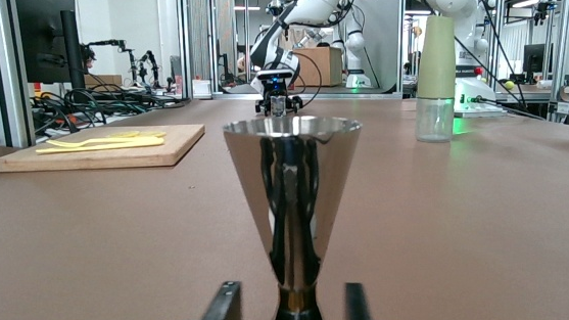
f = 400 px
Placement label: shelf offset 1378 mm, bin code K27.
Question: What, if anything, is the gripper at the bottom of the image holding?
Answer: Nothing evident; a metal jigger stands just beyond its fingers.

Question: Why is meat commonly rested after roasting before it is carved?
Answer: Resting helps the meat retain its juices when it is carved.

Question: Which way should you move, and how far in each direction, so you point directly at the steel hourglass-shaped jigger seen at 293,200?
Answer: Right by 3 mm, then up by 50 mm

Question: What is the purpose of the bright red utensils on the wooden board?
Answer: The utensils are yellow, not red.

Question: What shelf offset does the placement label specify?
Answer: The label specifies a shelf offset of 1378 mm.

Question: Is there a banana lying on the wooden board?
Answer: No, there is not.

